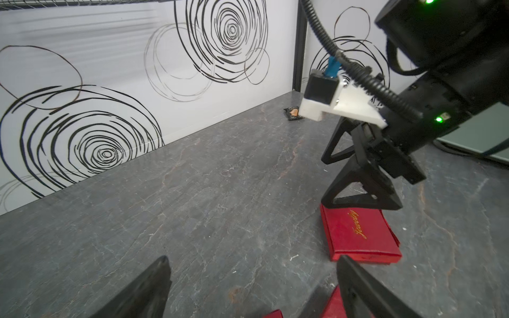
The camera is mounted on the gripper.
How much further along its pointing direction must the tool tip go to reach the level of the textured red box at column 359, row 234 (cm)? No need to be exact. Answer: 12 centimetres
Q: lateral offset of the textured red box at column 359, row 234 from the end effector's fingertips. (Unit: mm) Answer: 151 millimetres right
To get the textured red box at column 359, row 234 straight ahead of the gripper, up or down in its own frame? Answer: down
